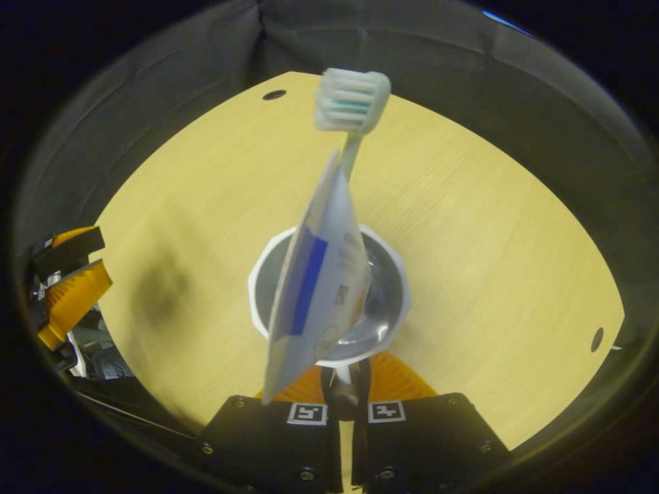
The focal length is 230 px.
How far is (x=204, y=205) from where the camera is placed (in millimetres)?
271

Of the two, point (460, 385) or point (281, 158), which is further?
point (281, 158)

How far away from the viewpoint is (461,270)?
0.20m

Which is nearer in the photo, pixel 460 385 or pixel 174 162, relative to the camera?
pixel 460 385

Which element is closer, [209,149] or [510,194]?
[510,194]

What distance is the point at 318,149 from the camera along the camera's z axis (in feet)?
0.88

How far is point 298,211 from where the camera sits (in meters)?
0.24

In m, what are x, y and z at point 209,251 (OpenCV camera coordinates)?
(-0.150, 0.005, 0.246)

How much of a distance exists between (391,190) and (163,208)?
1.183 ft

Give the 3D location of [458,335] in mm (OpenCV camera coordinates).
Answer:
(130, 103, 179)

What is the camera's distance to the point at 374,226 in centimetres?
22.3

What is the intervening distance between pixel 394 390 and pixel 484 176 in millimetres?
289

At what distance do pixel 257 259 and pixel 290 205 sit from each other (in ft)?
0.26

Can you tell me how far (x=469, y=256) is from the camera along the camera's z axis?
0.20 meters

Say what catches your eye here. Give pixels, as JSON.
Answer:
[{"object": "toothpaste", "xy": [316, 288]}, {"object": "cup", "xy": [392, 274]}]

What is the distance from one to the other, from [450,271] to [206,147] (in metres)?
0.43

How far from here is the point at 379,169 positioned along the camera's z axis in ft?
0.80

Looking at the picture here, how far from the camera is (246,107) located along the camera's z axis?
13.38 inches
